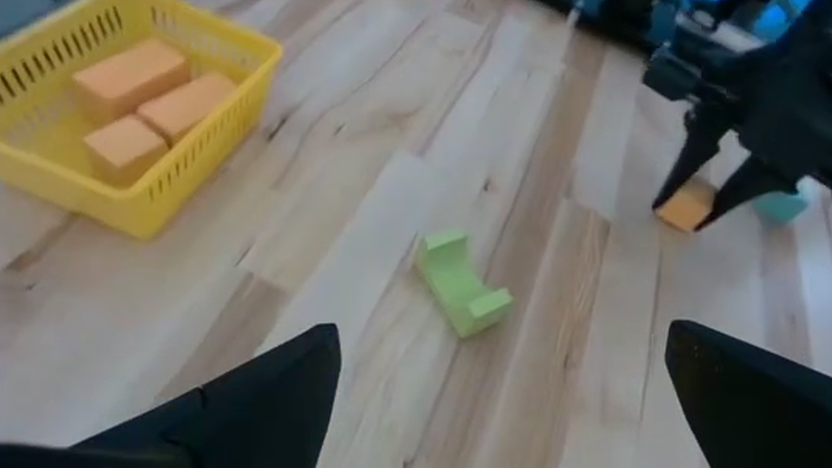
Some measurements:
- true length of the orange cube seen at (x=136, y=75): 6 cm
- the notched light green block seen at (x=475, y=305) depth: 29 cm
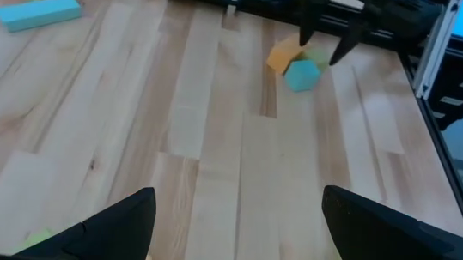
- the green block seen at (x=313, y=53) depth: 40 cm
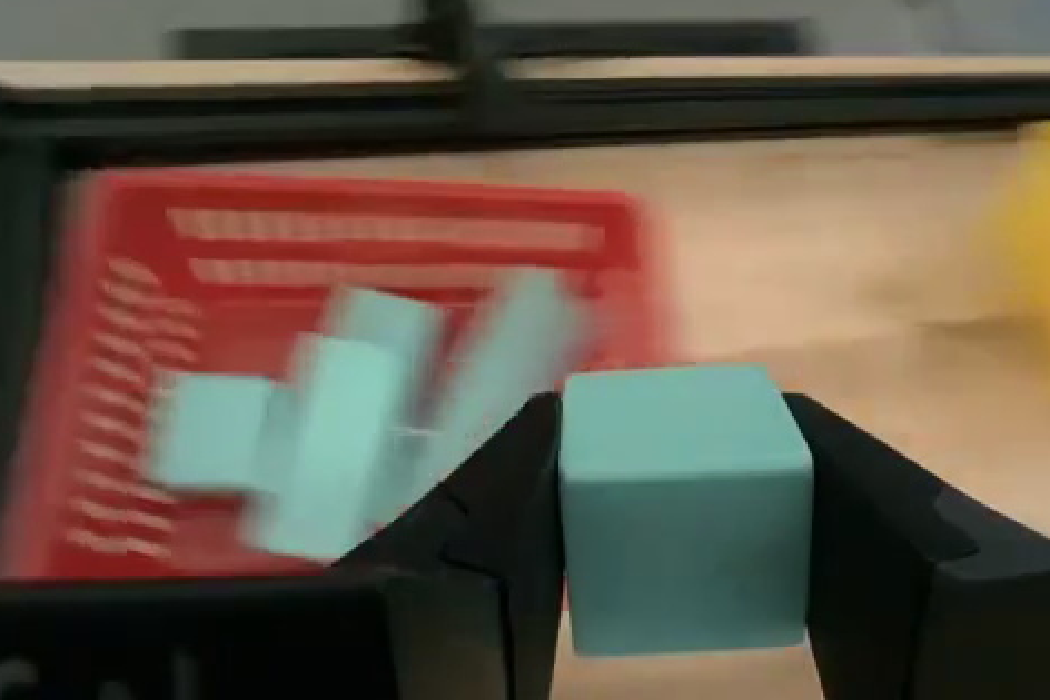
- the light blue cube seen at (x=686, y=458) depth: 8 cm
